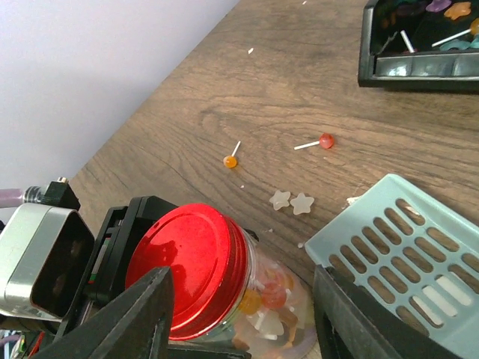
Query: Treating the image as a 2D array with row 0 at the bottom, is the red lid in a higher-numbered row than the jar?
Result: yes
Query: A graduated filter darkens the photo progressively toward its bottom edge. Which of the jar or the red lid gets darkened more?
Result: the jar
